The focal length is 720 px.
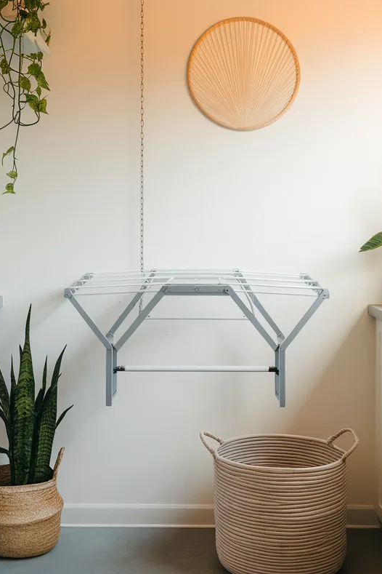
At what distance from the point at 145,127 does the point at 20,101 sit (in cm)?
47

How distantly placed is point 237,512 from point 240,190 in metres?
1.14

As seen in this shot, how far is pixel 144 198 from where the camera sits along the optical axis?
2705mm

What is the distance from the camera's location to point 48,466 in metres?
2.57

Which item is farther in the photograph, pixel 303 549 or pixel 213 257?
pixel 213 257

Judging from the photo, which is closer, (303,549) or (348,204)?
(303,549)

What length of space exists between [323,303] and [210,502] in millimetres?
868

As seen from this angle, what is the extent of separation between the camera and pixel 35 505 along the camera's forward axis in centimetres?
248

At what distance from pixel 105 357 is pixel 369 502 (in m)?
1.14

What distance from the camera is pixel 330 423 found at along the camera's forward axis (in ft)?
9.15

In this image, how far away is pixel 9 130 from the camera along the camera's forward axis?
8.76 ft

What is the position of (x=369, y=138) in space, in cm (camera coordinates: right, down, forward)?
(67, -56, 270)

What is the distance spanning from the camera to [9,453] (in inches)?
98.9

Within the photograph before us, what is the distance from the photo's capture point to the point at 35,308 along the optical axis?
2730 mm

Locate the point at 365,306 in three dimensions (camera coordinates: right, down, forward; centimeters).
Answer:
(66, 7, 276)

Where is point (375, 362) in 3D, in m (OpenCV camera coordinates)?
(0.70, 0.28, 2.76)

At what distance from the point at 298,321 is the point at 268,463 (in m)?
0.52

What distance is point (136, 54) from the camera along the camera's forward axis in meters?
2.67

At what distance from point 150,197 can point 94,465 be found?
3.42ft

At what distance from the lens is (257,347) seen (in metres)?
2.75
